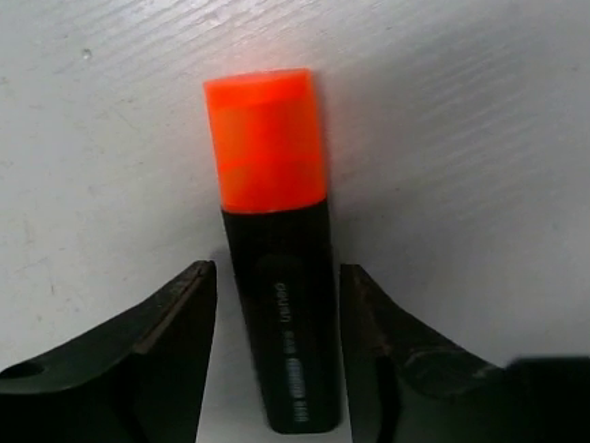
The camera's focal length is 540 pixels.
Q1. Please report the distance between the lens and the orange-capped black highlighter at (x=271, y=237). Round it. Tell me briefly.
A1. The depth is 13 cm.

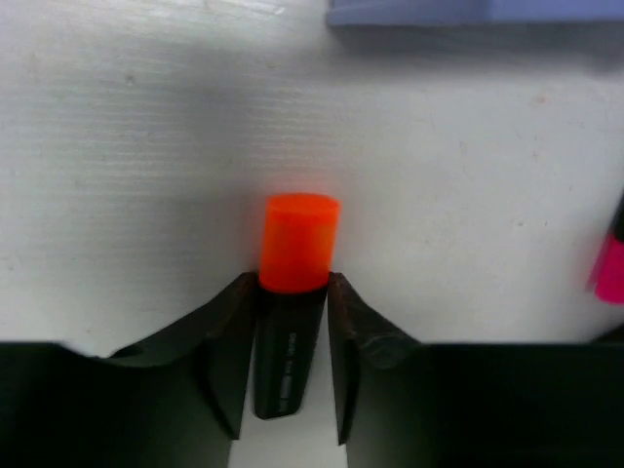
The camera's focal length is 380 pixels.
Q2. Please report the distance between the lens and the table at (x=137, y=146). Round it. Tell me briefly.
A2. The depth is 12 cm.

